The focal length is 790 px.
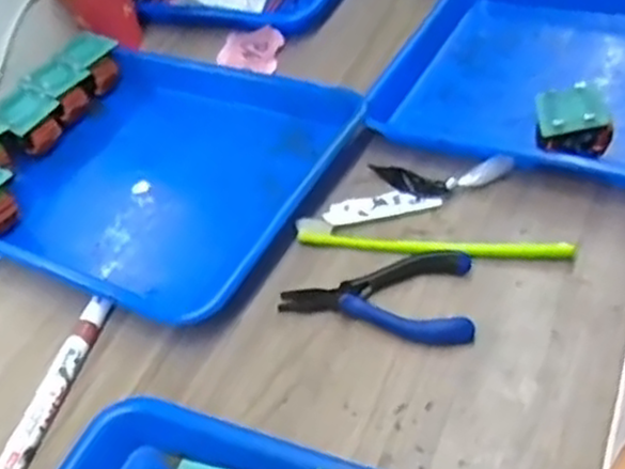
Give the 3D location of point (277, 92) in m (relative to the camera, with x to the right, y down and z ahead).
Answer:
(-0.030, -0.124, 0.691)

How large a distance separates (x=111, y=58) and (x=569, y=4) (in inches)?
17.29

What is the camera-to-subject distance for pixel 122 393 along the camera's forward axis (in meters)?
0.51

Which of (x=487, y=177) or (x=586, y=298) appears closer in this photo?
(x=586, y=298)

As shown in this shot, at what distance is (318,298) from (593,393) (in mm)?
183

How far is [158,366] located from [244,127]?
0.25m

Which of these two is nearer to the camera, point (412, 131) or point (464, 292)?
point (464, 292)

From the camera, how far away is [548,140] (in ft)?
1.81

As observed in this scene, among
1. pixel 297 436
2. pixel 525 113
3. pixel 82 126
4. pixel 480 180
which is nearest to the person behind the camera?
pixel 297 436

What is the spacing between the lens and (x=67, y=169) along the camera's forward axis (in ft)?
2.33

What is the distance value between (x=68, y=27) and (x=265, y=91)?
0.24 metres

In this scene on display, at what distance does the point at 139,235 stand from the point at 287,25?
0.29m

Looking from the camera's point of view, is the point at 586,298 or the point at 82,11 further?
the point at 82,11

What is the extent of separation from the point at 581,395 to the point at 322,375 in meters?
0.15

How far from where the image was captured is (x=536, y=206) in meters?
0.57

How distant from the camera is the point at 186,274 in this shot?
566 mm

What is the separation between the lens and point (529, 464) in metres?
0.42

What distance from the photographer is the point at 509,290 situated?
0.51 m

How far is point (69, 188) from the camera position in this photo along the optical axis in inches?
26.97

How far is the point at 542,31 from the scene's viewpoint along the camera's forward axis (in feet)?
2.37

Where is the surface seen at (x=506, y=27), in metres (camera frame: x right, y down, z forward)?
(0.184, -0.196, 0.741)

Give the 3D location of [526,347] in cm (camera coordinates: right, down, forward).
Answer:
(12.9, 6.8, 47.4)

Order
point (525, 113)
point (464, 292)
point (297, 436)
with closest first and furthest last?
point (297, 436) < point (464, 292) < point (525, 113)
